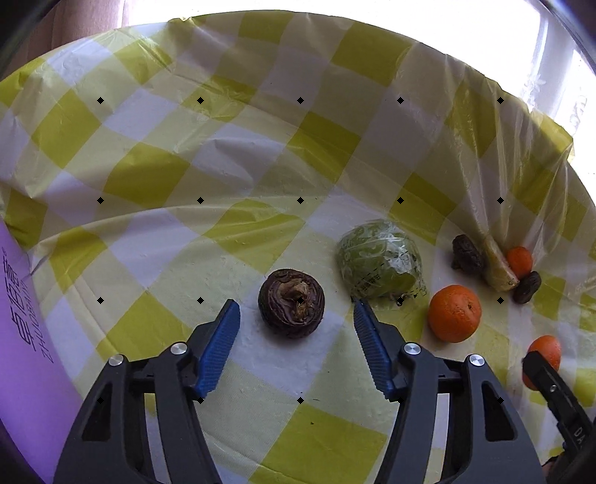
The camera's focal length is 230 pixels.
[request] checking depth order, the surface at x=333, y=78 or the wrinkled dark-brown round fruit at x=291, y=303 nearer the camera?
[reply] The wrinkled dark-brown round fruit at x=291, y=303.
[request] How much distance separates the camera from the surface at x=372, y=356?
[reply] About 8.5cm from the camera.
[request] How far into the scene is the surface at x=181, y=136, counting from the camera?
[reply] It's 15.6cm away.
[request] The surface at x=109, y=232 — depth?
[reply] The depth is 13.4cm.
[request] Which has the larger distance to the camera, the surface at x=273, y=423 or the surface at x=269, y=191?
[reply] That's the surface at x=269, y=191.
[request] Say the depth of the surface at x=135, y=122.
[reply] Looks like 14.2cm.
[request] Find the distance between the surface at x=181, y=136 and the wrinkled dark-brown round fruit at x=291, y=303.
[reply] roughly 15.8cm
